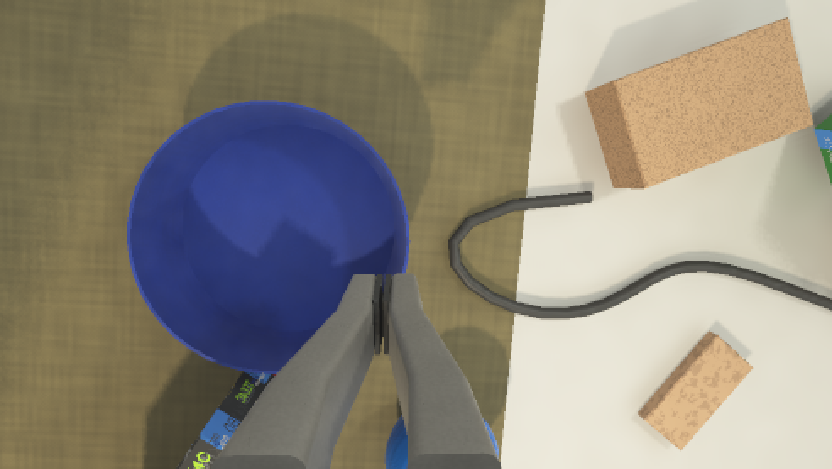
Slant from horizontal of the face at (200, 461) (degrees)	0°
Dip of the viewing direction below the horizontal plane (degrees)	82°
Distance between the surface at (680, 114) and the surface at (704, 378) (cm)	15.0 centimetres
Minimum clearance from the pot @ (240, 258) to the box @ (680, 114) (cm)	11.2 centimetres
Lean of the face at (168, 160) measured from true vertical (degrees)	3°
